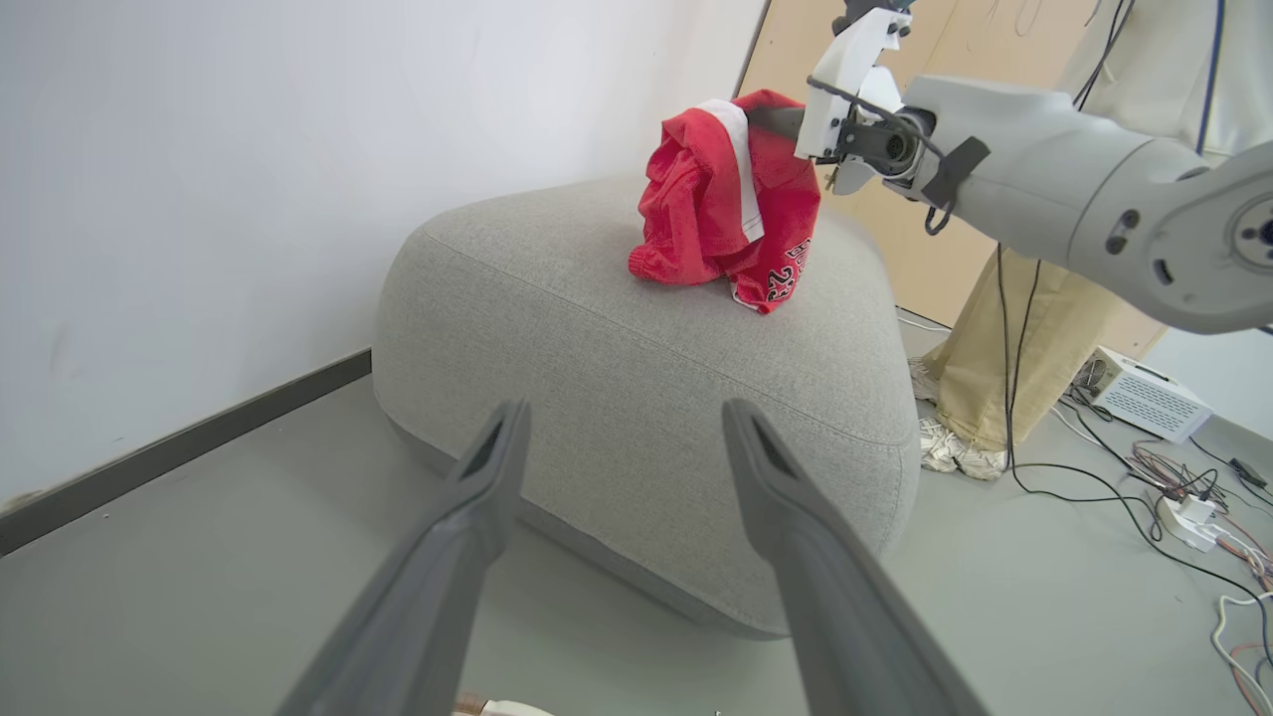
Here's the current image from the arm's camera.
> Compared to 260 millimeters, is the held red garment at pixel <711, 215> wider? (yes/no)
no
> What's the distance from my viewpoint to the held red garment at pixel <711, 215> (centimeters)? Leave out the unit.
40.7
